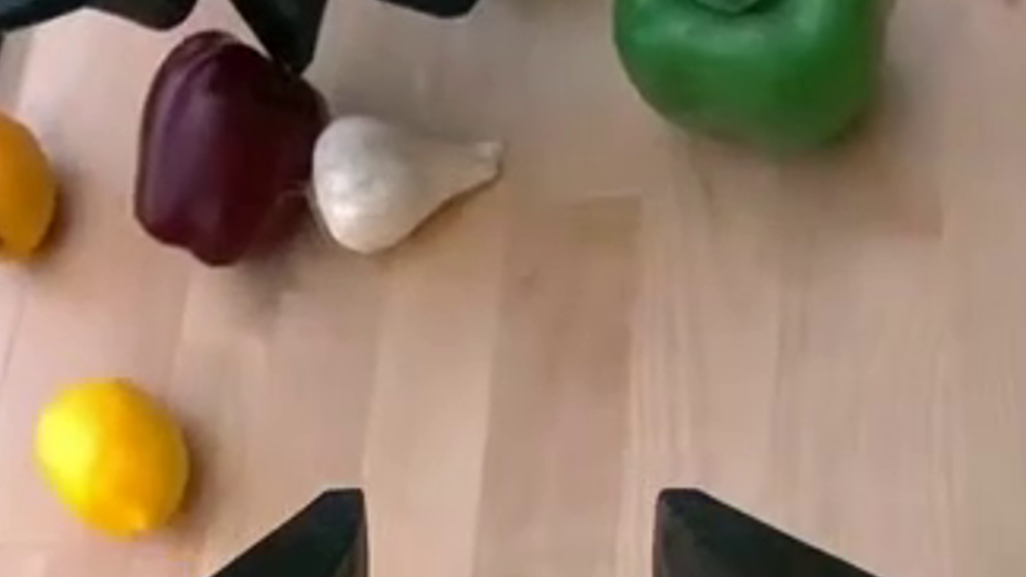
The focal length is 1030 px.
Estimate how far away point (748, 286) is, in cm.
32.7
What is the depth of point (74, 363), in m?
0.448
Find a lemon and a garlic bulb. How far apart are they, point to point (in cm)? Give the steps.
Lemon: at (112, 442), depth: about 36.7 cm
Garlic bulb: at (394, 172), depth: about 36.2 cm
Offset in the image plane: about 13.9 cm
Depth offset = 36.7 - 36.2 = 0.5 cm
Total distance = sqrt(offset in the image plane^2 + depth offset^2) = sqrt(13.9^2 + 0.5^2) = 13.9 cm
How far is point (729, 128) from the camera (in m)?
0.304
